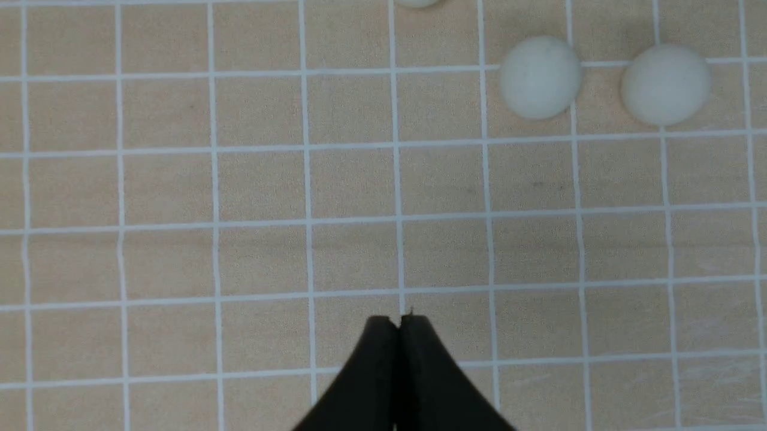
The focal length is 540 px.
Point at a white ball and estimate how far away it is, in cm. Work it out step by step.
Location: (667, 76)
Edges: (638, 56), (694, 113)
Apparent size = √((694 − 638)² + (113 − 56)²) = 80 px
Actual size ≈ 3.8 cm
Depth = focal length × actual size / apparent size = 540 × 3.8 / 80 = 25.6 cm
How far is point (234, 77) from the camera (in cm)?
28.4
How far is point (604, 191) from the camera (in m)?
0.289
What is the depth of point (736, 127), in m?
0.293
